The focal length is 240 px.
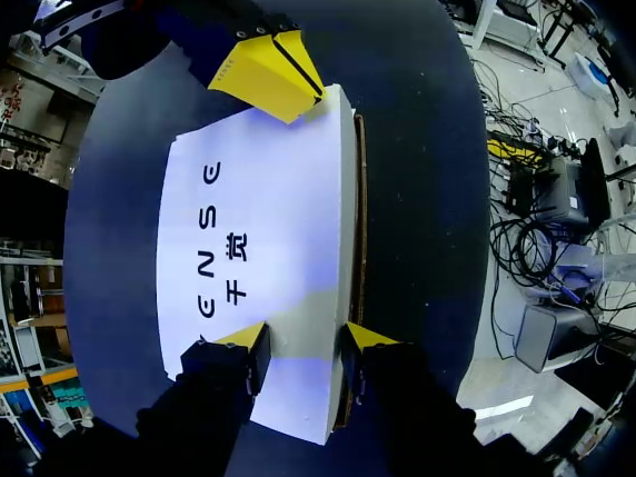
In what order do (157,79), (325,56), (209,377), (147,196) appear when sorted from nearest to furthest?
(209,377) < (325,56) < (147,196) < (157,79)

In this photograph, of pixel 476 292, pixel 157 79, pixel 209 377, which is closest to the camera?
pixel 209 377

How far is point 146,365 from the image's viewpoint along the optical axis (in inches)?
7.59

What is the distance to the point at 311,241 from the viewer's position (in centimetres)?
10.0

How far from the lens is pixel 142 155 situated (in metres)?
0.21

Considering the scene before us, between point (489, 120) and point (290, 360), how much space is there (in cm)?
123.9

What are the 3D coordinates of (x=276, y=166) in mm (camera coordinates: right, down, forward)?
(-20, -34, 107)

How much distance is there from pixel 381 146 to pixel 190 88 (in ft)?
0.74

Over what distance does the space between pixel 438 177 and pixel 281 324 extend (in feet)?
0.45

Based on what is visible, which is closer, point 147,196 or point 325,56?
point 325,56

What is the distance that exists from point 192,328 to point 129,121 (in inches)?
12.72

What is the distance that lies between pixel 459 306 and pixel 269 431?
19.3cm

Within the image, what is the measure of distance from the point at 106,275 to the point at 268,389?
28.1 centimetres

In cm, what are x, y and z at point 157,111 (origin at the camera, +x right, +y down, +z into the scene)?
(-20.0, -16.1, 21.2)

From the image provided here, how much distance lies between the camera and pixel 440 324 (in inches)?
5.52

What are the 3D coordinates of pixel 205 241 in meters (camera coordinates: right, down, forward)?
(-0.061, 0.002, 0.118)

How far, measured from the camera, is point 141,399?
0.20m

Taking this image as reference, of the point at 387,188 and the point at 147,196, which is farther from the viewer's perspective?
the point at 147,196

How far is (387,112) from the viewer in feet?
0.51

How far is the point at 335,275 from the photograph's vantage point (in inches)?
3.83

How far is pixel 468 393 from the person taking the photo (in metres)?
0.71

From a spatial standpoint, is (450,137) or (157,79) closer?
(450,137)

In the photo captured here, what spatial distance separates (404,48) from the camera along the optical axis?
154 mm
